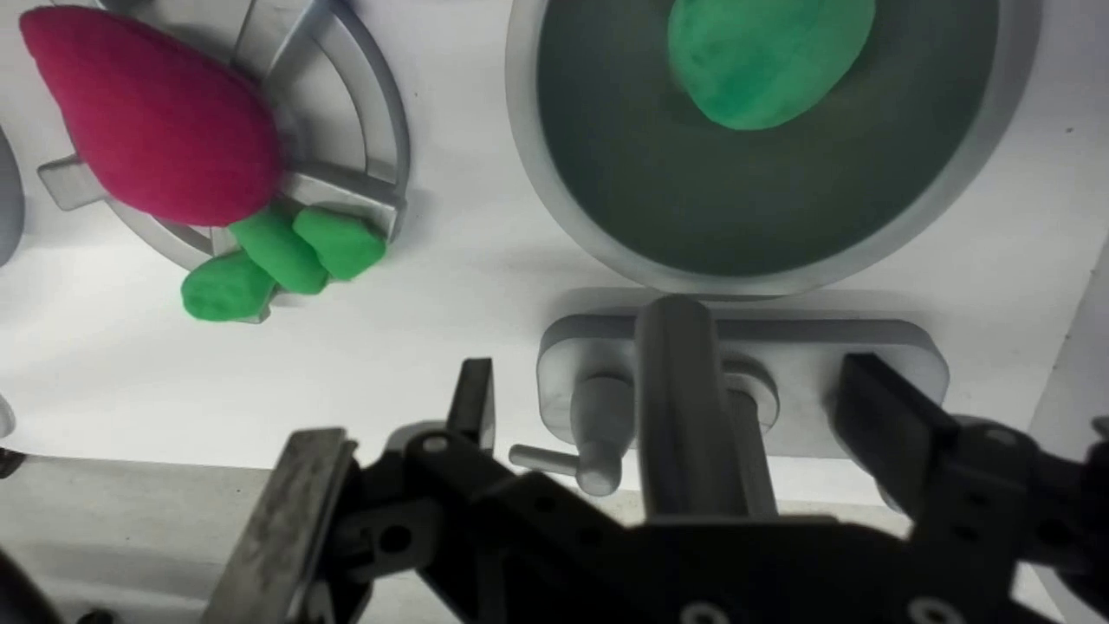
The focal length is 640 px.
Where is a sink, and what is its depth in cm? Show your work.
Position in the image: (781, 217)
Opposite edges: (516, 148), (995, 148)
Apparent span = 995 - 516 = 479 px
Actual span ≈ 15.2 cm
Distance = focal length · actual span / apparent span = 640 · 15.2 / 479 = 20.3 cm
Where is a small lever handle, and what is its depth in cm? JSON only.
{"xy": [598, 434], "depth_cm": 23.1}
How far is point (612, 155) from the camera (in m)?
0.224
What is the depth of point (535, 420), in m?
0.293
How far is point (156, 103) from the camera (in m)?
0.187
